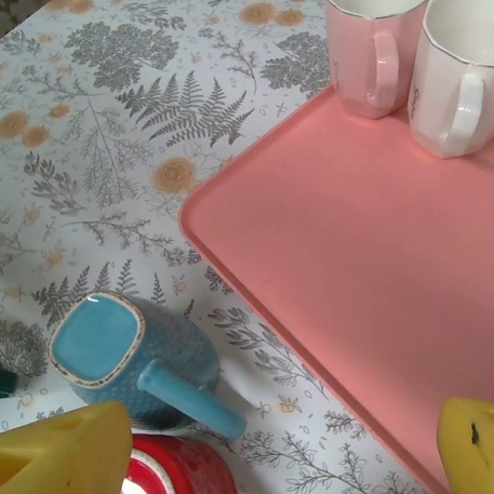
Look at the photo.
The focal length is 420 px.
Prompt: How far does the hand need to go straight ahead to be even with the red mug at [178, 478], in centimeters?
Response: 7.2 centimeters

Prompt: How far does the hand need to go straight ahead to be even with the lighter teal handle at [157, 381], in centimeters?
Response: 10.7 centimeters

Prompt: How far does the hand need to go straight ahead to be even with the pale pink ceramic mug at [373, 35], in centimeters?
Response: 26.8 centimeters

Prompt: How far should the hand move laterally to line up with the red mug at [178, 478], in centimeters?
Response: left by 5.0 centimeters

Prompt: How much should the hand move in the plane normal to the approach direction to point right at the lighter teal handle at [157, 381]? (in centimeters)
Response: left by 6.5 centimeters and down by 8.2 centimeters

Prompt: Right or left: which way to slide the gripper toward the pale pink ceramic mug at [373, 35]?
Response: right

